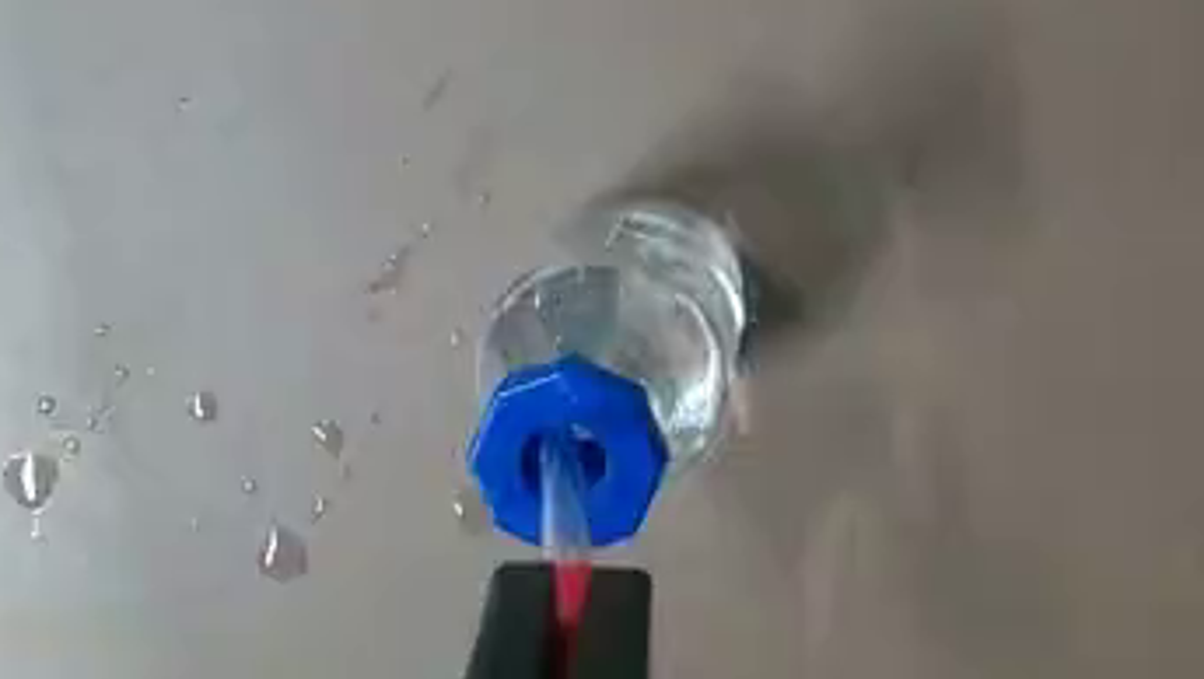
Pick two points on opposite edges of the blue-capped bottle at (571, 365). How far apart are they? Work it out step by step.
Physical size ≈ 5.6 cm
Endpoints: (481, 350), (733, 392)
Size in pixels = √((733 - 481)² + (392 - 350)²) = 255 px
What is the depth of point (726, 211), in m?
0.343
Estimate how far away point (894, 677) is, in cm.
36.5
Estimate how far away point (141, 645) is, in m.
0.384
